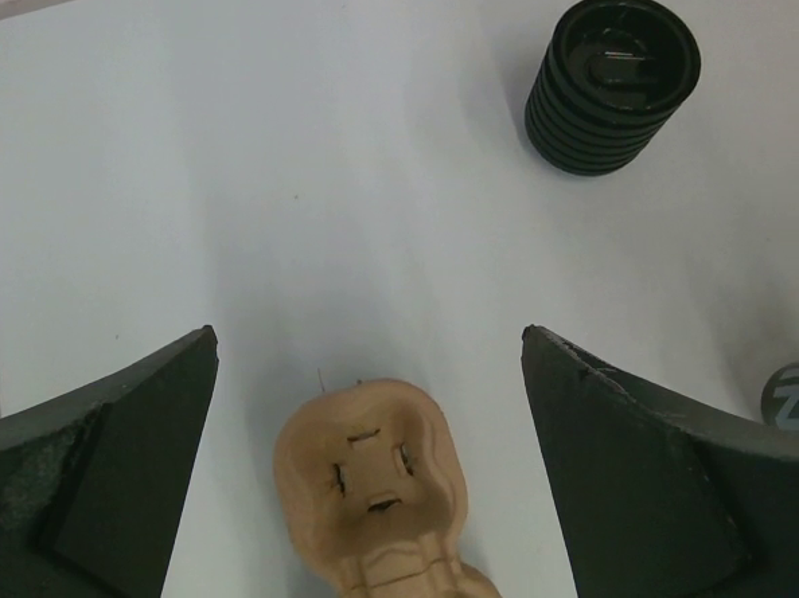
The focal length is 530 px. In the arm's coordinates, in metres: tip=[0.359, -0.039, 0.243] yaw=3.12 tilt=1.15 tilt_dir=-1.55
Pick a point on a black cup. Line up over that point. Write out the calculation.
Black cup: pixel (620, 66)
Where the gripper would land: (398, 382)
Error right in the image: about 0.148 m
Error up in the image: about 0.199 m
Image right, in the arm's axes = (cos(yaw), sin(yaw)) = (cos(3.12), sin(3.12)) = (-1.000, 0.022)
Image up, in the arm's axes = (-sin(yaw), cos(yaw)) = (-0.022, -1.000)
Move = error right * image right + error up * image up = 0.148 * (-1.000, 0.022) + 0.199 * (-0.022, -1.000) = (-0.152, -0.196) m
Target = tip + move = (0.359, -0.039) + (-0.152, -0.196) = (0.207, -0.235) m
Distance to move = sqrt((-0.152)^2 + (-0.196)^2) = 0.248 m
Lined up already (within 0.02 m)? 0.248 >= 0.02, so no
